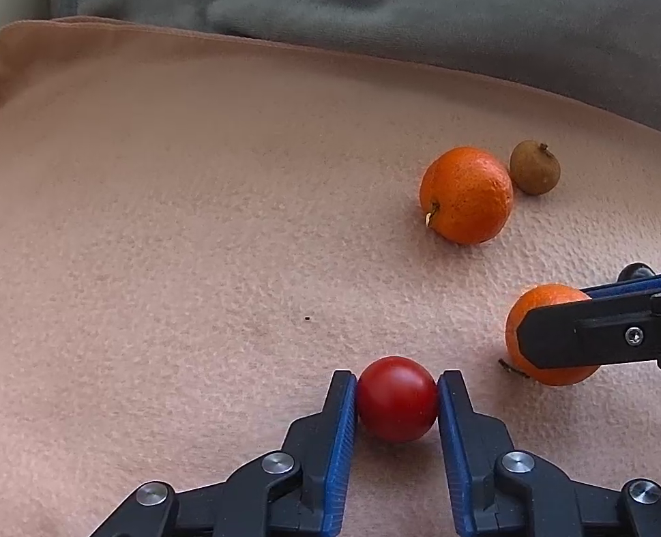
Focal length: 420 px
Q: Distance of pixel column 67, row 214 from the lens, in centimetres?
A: Approx. 15.6 cm
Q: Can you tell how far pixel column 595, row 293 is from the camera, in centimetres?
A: Approx. 13.0 cm
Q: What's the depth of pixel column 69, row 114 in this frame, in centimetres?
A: Approx. 19.3 cm
